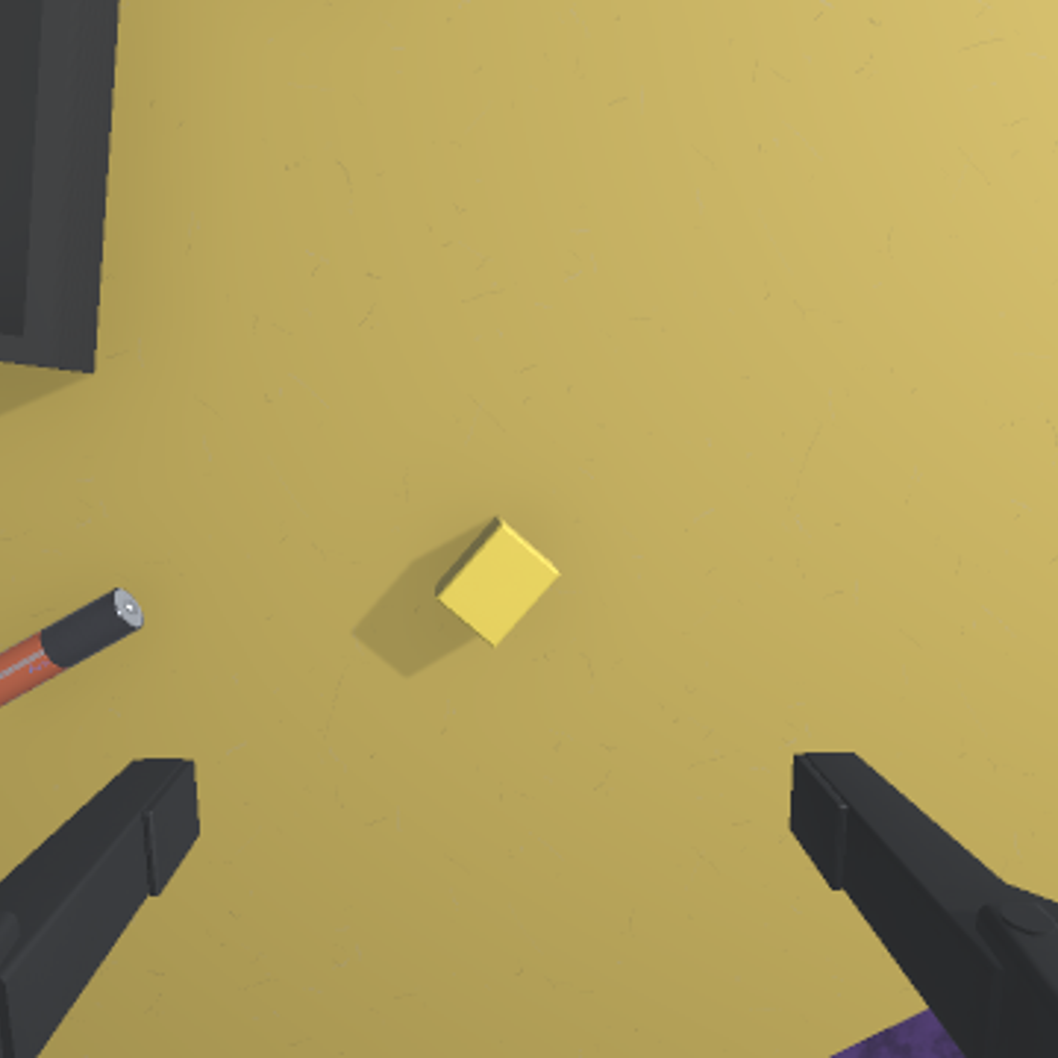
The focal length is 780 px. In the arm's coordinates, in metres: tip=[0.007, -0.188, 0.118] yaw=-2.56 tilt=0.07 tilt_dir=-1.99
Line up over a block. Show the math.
Block: at (495, 583)
Going straight down, the gripper lands at: (467, 610)
Error right in the picture ≈ 0.007 m
Error up in the picture ≈ 0.013 m
Picture right, in the arm's axes = (cos(yaw), sin(yaw)) = (cos(-2.56), sin(-2.56)) = (-0.836, -0.549)
Picture up, in the arm's axes = (-sin(yaw), cos(yaw)) = (0.549, -0.836)
Move = error right × picture right + error up × picture up = 0.007 × (-0.836, -0.549) + 0.013 × (0.549, -0.836) = (0.001, -0.015) m
New position = tip + move = (0.007, -0.188) + (0.001, -0.015) = (0.008, -0.203) m
Distance to move = √(0.001² + (-0.015)²) = 0.015 m
Lined up before moving (within 0.02 m)? 0.015 < 0.02, so yes
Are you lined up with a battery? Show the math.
Battery: at (57, 648)
Going straight down, the gripper lands at: (467, 610)
Error right in the picture ≈ -0.121 m
Error up in the picture ≈ -0.005 m
Picture right, in the arm's axes = (cos(yaw), sin(yaw)) = (cos(-2.56), sin(-2.56)) = (-0.836, -0.549)
Picture up, in the arm's axes = (-sin(yaw), cos(yaw)) = (0.549, -0.836)
Move = error right × picture right + error up × picture up = -0.121 × (-0.836, -0.549) + (-0.005) × (0.549, -0.836) = (0.098, 0.071) m
New position = tip + move = (0.007, -0.188) + (0.098, 0.071) = (0.105, -0.117) m
Distance to move = √(0.098² + 0.071²) = 0.121 m
Lined up (within 0.02 m)? 0.121 ≥ 0.02, so no
